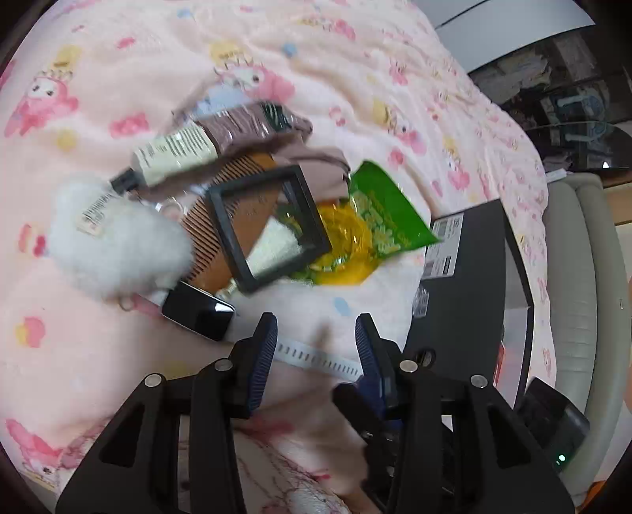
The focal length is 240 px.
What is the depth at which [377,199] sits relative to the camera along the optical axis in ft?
0.693

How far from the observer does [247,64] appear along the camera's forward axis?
16.6 centimetres

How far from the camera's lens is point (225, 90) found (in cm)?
14.9

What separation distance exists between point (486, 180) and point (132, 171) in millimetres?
640

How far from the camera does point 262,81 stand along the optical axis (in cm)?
17.5

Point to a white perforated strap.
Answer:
(316, 360)

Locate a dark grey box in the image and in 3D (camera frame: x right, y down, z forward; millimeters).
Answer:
(473, 284), at (160, 25, 205)

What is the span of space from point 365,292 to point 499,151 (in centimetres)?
78.7

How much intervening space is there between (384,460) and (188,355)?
0.394ft

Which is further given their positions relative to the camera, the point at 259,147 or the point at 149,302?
the point at 259,147

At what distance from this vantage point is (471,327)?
181 mm

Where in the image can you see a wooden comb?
(205,235)

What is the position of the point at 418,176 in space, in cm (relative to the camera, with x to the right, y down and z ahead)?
(13.3, -10.5, 27.6)

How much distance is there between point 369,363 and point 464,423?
4.4 centimetres

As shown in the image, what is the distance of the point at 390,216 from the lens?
205 millimetres

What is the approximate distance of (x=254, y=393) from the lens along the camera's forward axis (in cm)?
7.2

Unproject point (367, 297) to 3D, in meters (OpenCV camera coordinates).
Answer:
(0.045, 0.033, 0.200)

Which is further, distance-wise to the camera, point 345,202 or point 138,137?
point 345,202

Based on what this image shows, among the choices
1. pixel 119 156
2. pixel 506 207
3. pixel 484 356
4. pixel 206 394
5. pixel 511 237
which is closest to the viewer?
pixel 206 394

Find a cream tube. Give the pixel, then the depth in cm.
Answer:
(173, 155), 11.3 cm

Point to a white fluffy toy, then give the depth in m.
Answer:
[119, 242], 0.085 m

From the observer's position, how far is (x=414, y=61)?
35.6 cm
